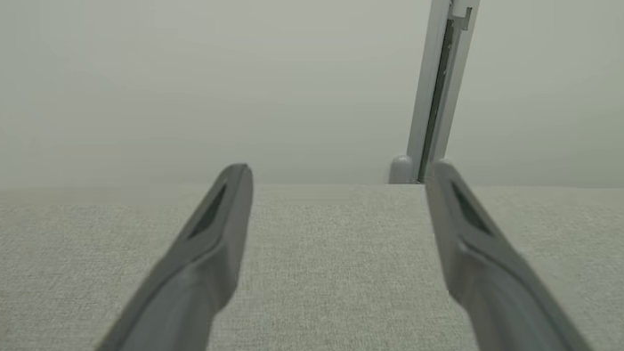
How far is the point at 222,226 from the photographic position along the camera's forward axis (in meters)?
0.085

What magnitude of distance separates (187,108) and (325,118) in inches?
8.74

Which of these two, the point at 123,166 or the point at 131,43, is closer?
the point at 131,43

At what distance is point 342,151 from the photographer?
2.498 feet

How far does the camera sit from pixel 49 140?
728 mm

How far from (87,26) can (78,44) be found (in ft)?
0.104

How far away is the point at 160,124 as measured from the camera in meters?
0.723

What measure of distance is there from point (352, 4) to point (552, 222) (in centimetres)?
42.4

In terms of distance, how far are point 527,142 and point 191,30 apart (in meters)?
0.595

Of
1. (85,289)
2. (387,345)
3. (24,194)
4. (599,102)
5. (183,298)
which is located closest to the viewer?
(183,298)

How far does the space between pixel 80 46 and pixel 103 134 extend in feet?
0.473

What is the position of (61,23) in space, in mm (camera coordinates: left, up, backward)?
(359, 218, -636)

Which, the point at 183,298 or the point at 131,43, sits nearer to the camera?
the point at 183,298

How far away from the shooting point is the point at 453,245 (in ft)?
0.270

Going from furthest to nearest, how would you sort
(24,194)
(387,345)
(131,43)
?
1. (131,43)
2. (24,194)
3. (387,345)

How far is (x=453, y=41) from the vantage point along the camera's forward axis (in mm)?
673

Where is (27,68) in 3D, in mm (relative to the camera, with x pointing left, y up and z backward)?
(423, 160, -666)

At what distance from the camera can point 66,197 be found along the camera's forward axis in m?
0.413

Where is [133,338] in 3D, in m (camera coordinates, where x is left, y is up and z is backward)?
(0.025, -0.023, -0.064)

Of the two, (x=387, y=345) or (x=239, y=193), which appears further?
(x=387, y=345)

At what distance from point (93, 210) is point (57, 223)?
29 millimetres

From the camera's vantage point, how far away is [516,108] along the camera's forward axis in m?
0.719

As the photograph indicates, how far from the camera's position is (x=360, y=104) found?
2.357 feet
